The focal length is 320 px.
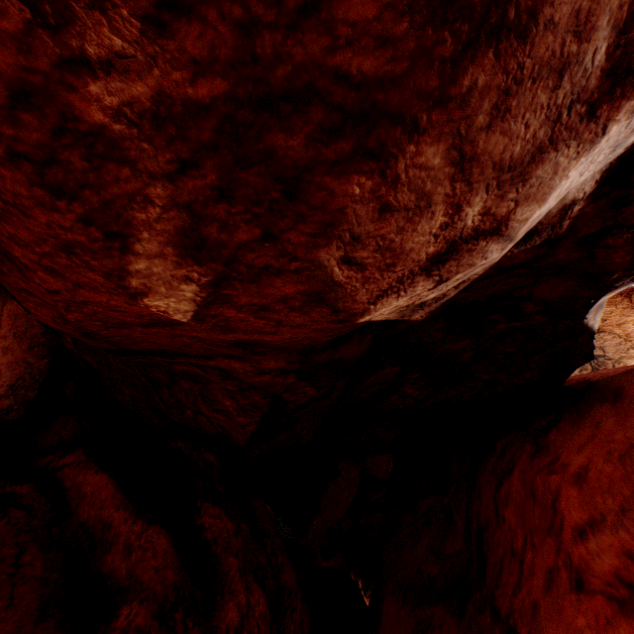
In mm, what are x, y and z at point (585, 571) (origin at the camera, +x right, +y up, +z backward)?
(2713, -2563, -3197)

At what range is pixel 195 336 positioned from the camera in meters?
3.49

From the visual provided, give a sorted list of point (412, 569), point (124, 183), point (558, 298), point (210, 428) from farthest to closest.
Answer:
1. point (412, 569)
2. point (210, 428)
3. point (558, 298)
4. point (124, 183)

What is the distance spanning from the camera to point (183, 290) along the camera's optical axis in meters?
2.54

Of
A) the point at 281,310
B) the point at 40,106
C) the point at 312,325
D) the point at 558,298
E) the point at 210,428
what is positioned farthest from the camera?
the point at 210,428

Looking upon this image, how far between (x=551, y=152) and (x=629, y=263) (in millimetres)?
3110

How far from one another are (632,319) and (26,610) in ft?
158

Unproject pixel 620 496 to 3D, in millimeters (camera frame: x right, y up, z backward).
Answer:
(3292, -1950, -3438)

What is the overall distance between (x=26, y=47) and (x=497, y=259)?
3914 millimetres

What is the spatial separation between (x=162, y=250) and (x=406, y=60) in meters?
1.87

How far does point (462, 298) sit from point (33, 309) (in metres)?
5.32

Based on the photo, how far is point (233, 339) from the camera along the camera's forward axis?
11.5 feet

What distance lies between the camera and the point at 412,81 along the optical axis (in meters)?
1.74

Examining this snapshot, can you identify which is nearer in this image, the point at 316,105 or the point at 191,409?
the point at 316,105

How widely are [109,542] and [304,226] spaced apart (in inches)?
196

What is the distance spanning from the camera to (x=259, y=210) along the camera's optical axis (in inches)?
86.0

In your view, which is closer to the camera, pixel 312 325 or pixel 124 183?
pixel 124 183

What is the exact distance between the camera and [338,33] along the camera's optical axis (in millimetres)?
1543

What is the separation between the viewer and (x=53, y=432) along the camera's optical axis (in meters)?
6.34

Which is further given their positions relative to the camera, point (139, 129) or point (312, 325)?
point (312, 325)

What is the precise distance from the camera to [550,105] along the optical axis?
2037 mm

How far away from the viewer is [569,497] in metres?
3.75

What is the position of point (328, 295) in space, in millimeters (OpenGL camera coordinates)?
(103, 193, -2871)
